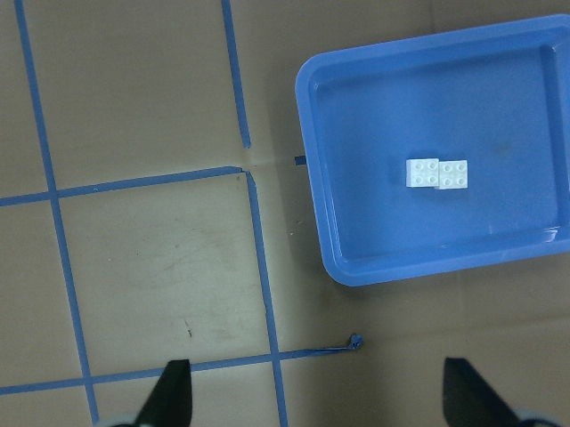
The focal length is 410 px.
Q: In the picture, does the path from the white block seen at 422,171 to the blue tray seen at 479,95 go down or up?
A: up
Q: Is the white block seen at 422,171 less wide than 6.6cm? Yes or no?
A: yes
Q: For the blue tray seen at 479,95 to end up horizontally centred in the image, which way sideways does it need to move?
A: left
